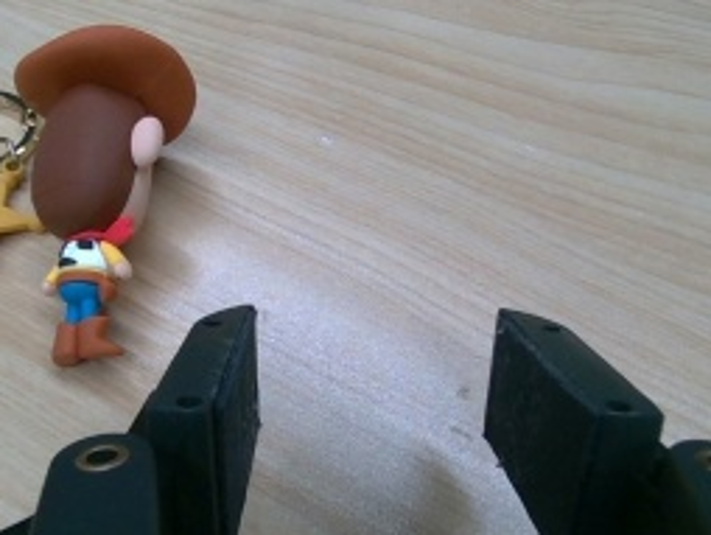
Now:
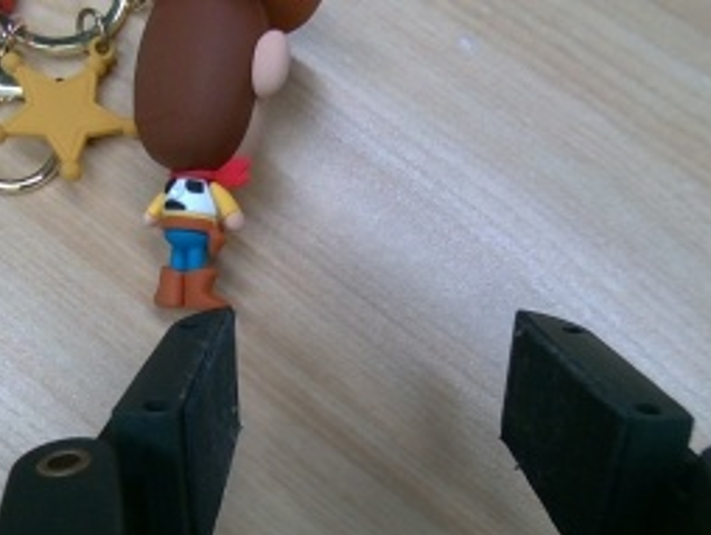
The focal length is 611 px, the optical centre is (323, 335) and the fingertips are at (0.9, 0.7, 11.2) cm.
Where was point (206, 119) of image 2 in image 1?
[92, 185]
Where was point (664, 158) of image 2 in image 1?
[507, 203]
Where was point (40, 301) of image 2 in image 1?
out of view
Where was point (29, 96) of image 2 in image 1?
out of view
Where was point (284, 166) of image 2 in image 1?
[175, 242]
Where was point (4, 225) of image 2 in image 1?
out of view
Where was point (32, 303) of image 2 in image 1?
out of view
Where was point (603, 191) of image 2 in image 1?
[459, 232]
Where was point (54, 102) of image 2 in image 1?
out of view
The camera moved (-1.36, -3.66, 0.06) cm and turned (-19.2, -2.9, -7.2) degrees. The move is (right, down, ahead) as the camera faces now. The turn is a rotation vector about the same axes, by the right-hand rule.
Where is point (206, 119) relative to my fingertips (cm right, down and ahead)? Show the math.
Match in image 1: (92, 185)
Lens distortion: small
Without the rotation = (92, 185) rotated by (19.2, 2.9, 7.2) degrees = (130, -88)
Parallax in y = -88 − 119 = -207 px
Pixels from centre = -88 − 335 = -423 px
Depth = (focal length × move down − pixels from centre × move ahead) ÷ parallax = (611 × (-3.66) − (-423) × 0.06) ÷ (-207) = (-2236.26 − (-25.38)) ÷ (-207) = -2210.88 ÷ (-207) = 10.7 cm
Right of the camera = (x − centre x) × depth ÷ focal length = (206 − 323) × 10.7 ÷ 611 = -2.0 cm
Down from the camera = (y − centre y) × depth ÷ focal length = (119 − 335) × 10.7 ÷ 611 = -3.8 cm
Offset = (right, down, depth) − fingertips = (-2.0, -3.8, 10.7) − (0.9, 0.7, 11.2) = (-2.9, -4.5, -0.5) cm
Between the fingers? no
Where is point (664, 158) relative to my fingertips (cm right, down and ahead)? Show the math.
Match in image 1: (507, 203)
Lens distortion: small
Without the rotation = (507, 203) rotated by (19.2, 2.9, 7.2) degrees = (602, -10)
Parallax in y = -10 − 158 = -168 px
Pixels from centre = -10 − 335 = -345 px
Depth = (focal length × move down − pixels from centre × move ahead) ÷ parallax = (611 × (-3.66) − (-345) × 0.06) ÷ (-168) = (-2236.26 − (-20.7)) ÷ (-168) = -2215.56 ÷ (-168) = 13.2 cm
Right of the camera = (x − centre x) × depth ÷ focal length = (664 − 323) × 13.2 ÷ 611 = 7.4 cm
Down from the camera = (y − centre y) × depth ÷ focal length = (158 − 335) × 13.2 ÷ 611 = -3.8 cm
Offset = (right, down, depth) − fingertips = (7.4, -3.8, 13.2) − (0.9, 0.7, 11.2) = (6.5, -4.5, 2.0) cm
Between the fingers? no
